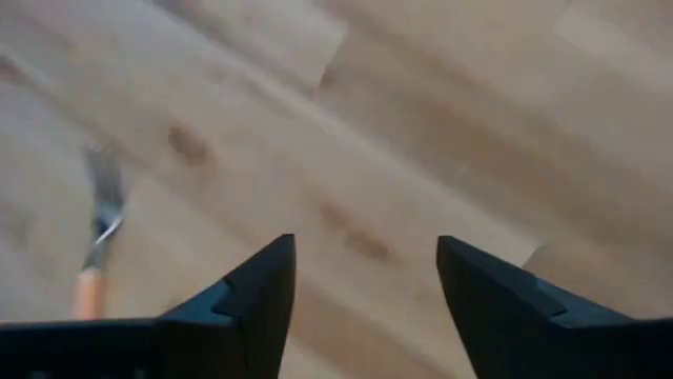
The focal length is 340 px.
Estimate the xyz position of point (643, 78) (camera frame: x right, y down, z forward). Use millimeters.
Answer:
(136, -50, 152)

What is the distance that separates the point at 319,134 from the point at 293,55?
1.84 inches

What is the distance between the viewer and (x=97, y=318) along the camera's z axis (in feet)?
0.83

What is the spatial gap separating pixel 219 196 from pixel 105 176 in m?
0.09

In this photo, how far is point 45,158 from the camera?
24.9cm

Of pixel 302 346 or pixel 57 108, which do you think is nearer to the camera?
pixel 302 346

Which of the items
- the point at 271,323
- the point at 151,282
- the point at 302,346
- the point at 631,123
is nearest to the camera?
the point at 271,323

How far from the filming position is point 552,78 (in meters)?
0.16

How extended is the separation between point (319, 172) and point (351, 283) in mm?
68

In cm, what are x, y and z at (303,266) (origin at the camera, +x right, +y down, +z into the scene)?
(-2.4, 4.6, 20.6)

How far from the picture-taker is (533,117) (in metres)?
0.17

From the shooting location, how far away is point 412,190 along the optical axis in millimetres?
184

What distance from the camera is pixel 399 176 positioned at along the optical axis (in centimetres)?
18.5

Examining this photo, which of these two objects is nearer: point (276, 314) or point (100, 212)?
point (276, 314)

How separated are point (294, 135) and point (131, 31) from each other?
131mm

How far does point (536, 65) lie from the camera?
16.3cm

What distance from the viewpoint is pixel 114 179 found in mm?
235

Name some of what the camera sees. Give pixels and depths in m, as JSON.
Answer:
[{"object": "fork", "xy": [97, 237], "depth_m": 0.246}]
